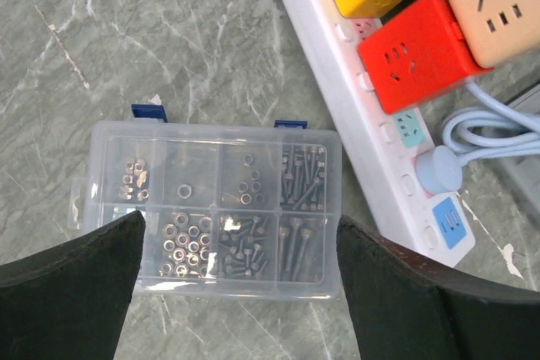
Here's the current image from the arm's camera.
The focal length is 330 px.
What's the sideways correction so the jaws line up with the blue cube socket at <445, 211>?
Answer: Right: 14.6 cm
For the white power strip, what's the left/right correction for the gripper?
Answer: Right: 12.3 cm
Report the distance the blue cube socket at <445, 211> lies ahead of the fingertips along the gripper's heading.
Answer: Roughly 5.3 cm
Would a 2.9 cm advance of the TCP along its approach vector fall short of the white power strip?
Answer: Yes
